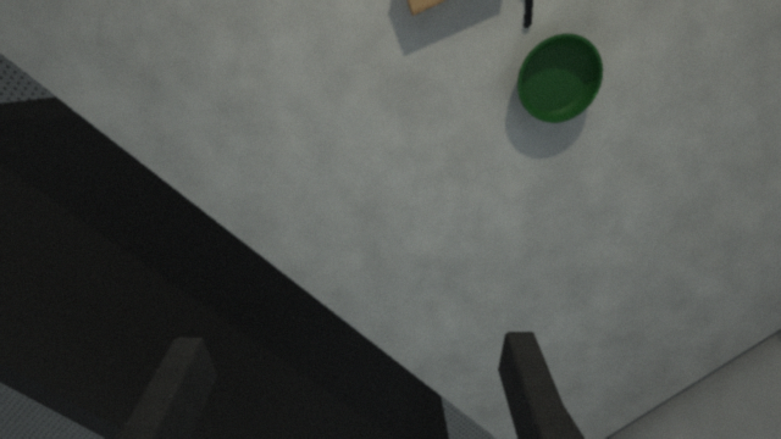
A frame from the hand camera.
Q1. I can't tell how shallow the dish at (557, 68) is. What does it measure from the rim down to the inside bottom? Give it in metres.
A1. 0.014

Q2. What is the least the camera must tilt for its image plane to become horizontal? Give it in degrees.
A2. 22

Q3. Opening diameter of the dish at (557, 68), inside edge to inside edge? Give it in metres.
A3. 0.068

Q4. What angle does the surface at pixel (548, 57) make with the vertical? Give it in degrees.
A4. 90

